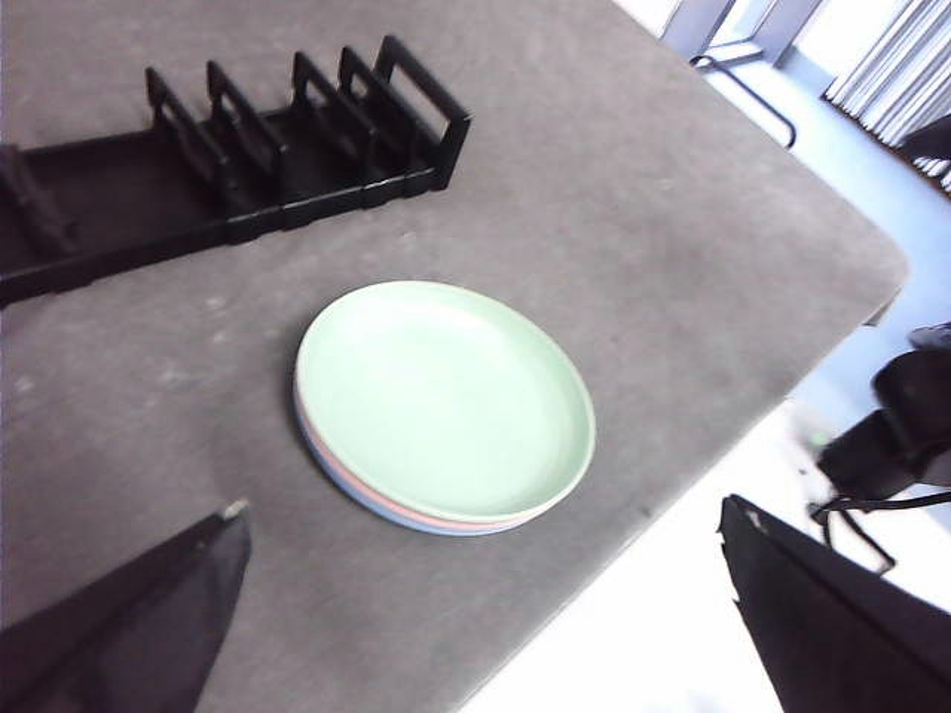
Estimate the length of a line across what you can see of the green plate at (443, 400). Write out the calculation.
Physical size ≈ 20.8 cm
Edge pixels: (306, 331), (584, 470)
Apparent size = √((584 − 306)² + (470 − 331)²) = 311 px
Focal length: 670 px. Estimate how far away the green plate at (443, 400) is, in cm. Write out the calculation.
Distance = focal length × physical size ÷ apparent size = 670 × 20.8 ÷ 311 = 44.8 cm
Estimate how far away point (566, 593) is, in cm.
43.2
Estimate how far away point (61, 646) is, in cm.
7.8
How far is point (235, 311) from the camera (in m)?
0.473
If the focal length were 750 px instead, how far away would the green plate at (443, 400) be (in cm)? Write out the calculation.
Distance = focal length × physical size ÷ apparent size = 750 × 20.8 ÷ 311 = 50.2 cm
